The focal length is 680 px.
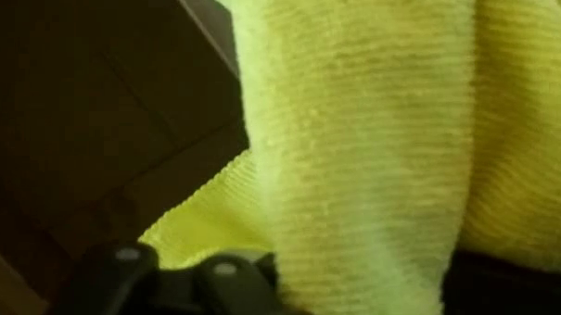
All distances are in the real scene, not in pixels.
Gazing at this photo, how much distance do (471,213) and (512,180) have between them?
1.1 centimetres

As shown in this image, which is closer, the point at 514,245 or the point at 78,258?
the point at 514,245

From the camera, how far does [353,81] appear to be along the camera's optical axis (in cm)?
12.0

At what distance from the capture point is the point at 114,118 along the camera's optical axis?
60.3 centimetres

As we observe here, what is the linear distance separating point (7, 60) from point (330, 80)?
0.523m

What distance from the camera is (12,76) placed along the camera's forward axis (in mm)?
583

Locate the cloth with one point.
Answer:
(367, 79)

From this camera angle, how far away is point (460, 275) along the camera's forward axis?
13.6cm

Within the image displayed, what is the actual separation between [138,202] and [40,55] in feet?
0.554

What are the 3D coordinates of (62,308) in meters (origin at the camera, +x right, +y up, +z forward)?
(-0.035, -0.025, 0.110)

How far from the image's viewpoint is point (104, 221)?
0.665 metres

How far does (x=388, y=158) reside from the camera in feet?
0.404

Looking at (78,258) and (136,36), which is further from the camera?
(78,258)

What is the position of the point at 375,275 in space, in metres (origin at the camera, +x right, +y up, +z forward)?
(0.017, -0.021, 0.122)

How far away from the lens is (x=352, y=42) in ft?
0.393

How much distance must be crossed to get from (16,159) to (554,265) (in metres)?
0.581

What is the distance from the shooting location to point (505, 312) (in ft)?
0.451
